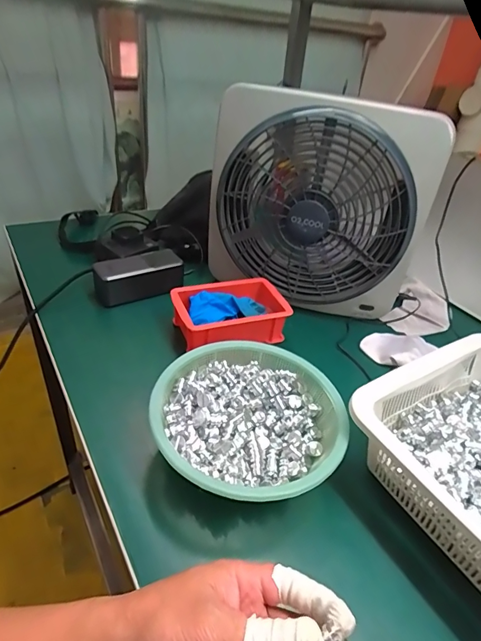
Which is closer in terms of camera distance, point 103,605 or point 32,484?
point 103,605

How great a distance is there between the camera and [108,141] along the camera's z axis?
1.460 metres

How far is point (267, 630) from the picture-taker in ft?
0.767

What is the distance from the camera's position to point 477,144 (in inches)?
88.35

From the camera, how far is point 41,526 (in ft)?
3.839

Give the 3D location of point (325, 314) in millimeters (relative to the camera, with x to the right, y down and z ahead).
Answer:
(136, -10, 654)

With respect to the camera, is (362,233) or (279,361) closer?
(279,361)

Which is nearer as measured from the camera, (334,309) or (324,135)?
(324,135)

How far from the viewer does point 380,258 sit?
0.577 metres

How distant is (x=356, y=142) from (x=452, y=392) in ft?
1.077

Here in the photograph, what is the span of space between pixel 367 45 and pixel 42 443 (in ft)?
7.153

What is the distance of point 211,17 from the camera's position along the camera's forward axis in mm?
1478

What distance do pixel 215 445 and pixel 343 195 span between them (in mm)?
393

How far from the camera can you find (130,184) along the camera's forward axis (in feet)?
5.892

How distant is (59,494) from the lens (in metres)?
1.243

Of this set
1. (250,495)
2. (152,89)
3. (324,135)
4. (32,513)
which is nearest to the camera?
(250,495)

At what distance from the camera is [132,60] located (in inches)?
58.73

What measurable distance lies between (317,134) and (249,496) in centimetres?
44.7

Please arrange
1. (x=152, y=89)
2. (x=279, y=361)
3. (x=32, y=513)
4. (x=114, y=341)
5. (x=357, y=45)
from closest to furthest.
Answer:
(x=279, y=361)
(x=114, y=341)
(x=32, y=513)
(x=152, y=89)
(x=357, y=45)

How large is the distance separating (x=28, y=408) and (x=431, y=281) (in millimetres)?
1385

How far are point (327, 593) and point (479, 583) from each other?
0.521 feet

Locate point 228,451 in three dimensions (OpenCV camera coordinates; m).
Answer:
(-0.012, 0.128, 0.396)

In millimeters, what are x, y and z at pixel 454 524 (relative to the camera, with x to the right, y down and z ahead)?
(172, 164, 326)
